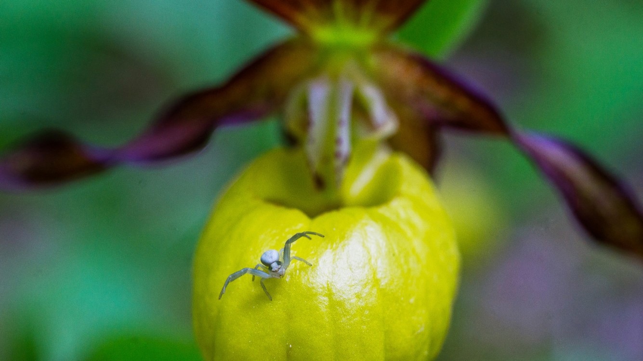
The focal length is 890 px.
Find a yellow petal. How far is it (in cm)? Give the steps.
Position in the image: (346, 274)
Opposite edges: (195, 282), (456, 249)
Size in pixels = sqrt((456 - 195)^2 + (282 - 249)^2) = 263 px
Physical size ≈ 2.4 cm
Depth = focal length * physical size / size in pixels = 890 * 2.4 / 263 = 8.1 cm
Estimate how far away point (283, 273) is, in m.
0.077
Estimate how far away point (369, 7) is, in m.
0.097
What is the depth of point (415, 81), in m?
0.104
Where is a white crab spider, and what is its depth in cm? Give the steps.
Position in the image: (271, 264)
Opposite edges: (218, 296), (321, 234)
Size in pixels = sqrt((321 - 218)^2 + (296 - 234)^2) = 120 px
Physical size ≈ 1.0 cm
Depth = focal length * physical size / size in pixels = 890 * 1.0 / 120 = 7.4 cm
